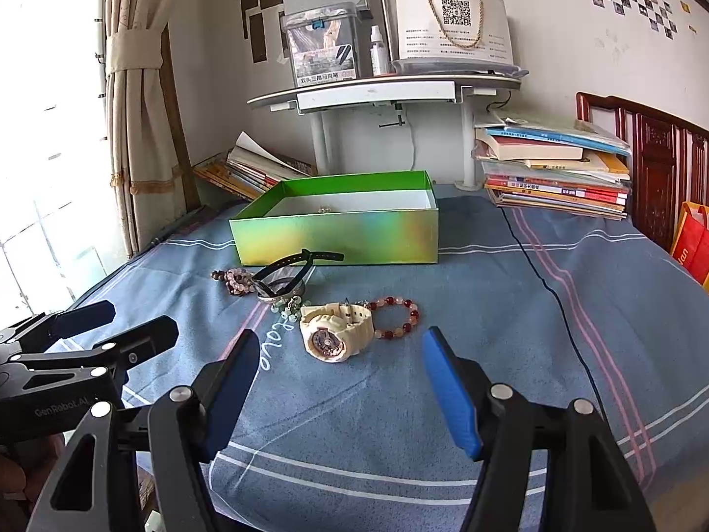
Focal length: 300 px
width of the cream watch: 0.059 m.
the cream watch camera range: 0.234 m.
